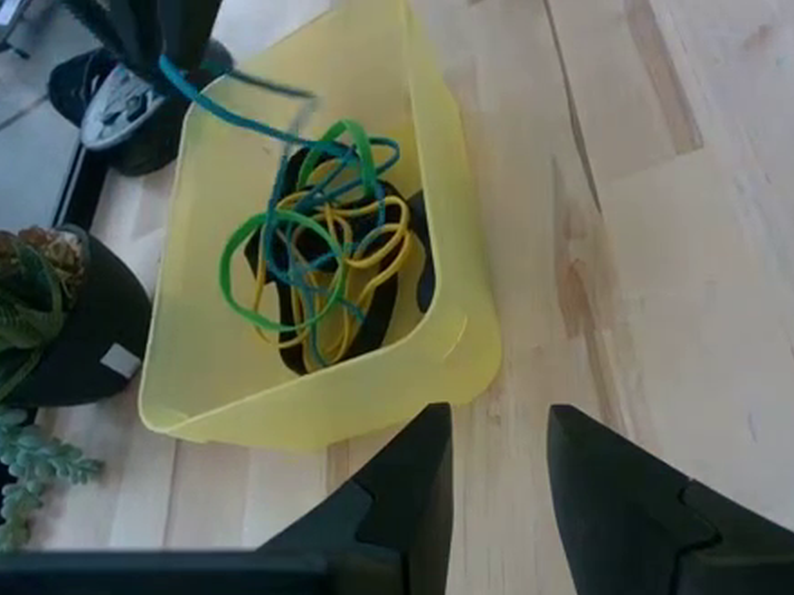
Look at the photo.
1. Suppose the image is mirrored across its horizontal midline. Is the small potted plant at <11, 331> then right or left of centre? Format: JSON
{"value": "left"}
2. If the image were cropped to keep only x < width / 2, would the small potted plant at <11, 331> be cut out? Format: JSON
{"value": "no"}
